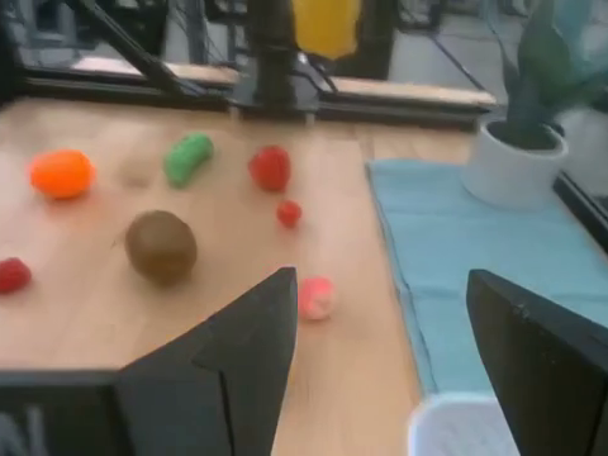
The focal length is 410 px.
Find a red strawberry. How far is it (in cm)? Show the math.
Pixel: (10, 278)
Edges: (0, 261), (13, 291)
Span in the image = sqrt((13 - 0)^2 + (291 - 261)^2) = 33 px
True span: about 2.4 cm
Distance = focal length * true span / span in the image = 410 * 2.4 / 33 = 29.8 cm
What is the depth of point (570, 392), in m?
0.06
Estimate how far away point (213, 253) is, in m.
0.36
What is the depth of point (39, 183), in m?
0.38
